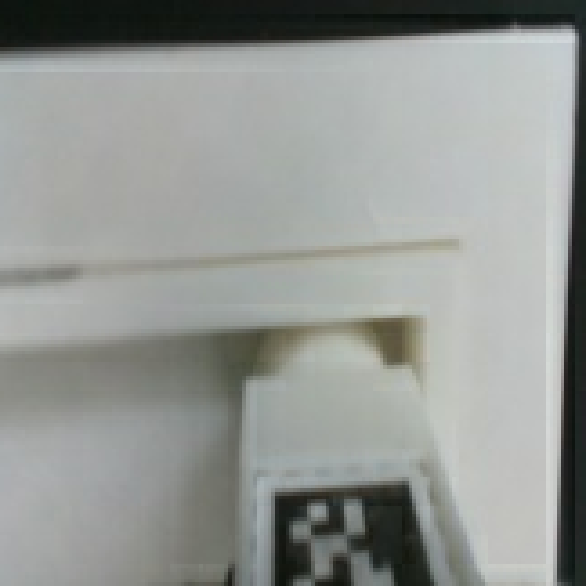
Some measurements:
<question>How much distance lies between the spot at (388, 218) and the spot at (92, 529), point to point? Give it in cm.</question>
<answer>8.5 cm</answer>
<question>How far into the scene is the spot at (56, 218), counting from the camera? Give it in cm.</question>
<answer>10.3 cm</answer>
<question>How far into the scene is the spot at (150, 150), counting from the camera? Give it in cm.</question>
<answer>10.2 cm</answer>
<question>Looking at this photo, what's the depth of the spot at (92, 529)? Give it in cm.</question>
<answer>14.0 cm</answer>
